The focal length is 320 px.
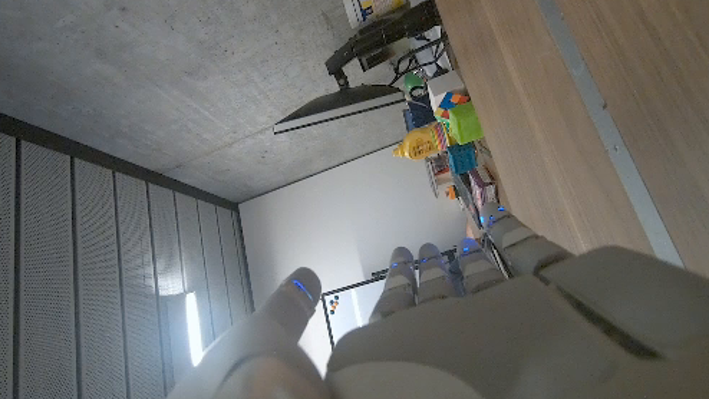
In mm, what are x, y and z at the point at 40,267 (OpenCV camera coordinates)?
(-1216, 245, 1191)

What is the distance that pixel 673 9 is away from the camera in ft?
0.474

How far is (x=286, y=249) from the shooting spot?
236.0 centimetres

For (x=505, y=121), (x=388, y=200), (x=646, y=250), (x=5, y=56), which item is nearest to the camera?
(x=646, y=250)

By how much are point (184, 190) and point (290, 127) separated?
149.6cm

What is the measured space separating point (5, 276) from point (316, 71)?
138.1 cm

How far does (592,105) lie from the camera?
0.216 meters

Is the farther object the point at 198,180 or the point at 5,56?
the point at 198,180

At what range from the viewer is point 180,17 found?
3.566 feet

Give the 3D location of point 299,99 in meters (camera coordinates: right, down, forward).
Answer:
(-0.284, -0.461, 1.638)

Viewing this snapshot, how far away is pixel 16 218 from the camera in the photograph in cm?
117.3

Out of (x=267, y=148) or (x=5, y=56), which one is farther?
(x=267, y=148)

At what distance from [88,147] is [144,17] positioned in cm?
83.5

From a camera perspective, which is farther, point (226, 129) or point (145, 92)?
point (226, 129)

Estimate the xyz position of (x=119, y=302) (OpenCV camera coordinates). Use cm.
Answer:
(-108.7, 43.8, 142.1)

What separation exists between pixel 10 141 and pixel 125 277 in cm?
66.3

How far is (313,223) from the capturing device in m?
2.360

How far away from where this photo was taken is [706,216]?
0.153 meters

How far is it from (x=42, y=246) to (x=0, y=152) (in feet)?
1.167

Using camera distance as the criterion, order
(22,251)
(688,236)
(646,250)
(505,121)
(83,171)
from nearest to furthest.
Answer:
(688,236), (646,250), (505,121), (22,251), (83,171)

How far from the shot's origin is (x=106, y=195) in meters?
1.541

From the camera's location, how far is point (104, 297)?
4.489 ft

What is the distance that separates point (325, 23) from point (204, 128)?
2.642ft
